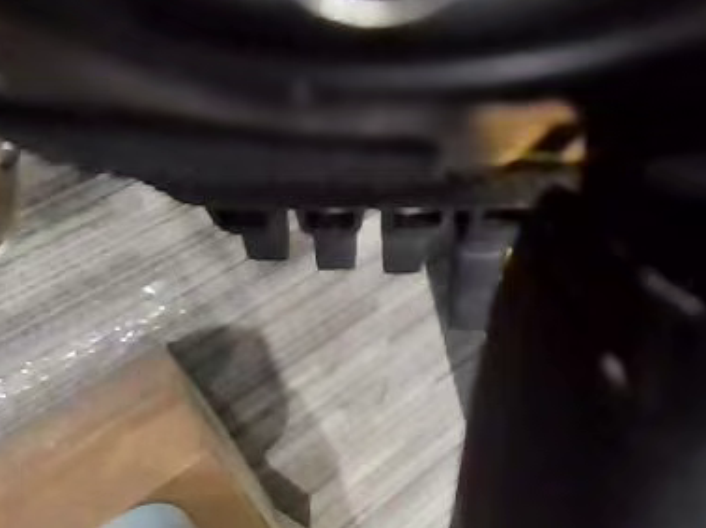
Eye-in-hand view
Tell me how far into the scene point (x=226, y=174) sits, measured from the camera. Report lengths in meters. 0.066 meters
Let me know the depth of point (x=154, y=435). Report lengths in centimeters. 50.7 centimeters
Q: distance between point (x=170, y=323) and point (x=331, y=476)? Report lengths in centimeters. 31.4 centimeters
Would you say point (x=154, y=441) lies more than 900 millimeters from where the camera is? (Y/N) N
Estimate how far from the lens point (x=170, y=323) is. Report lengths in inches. 25.4 inches
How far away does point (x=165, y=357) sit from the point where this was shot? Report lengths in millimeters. 591 millimeters
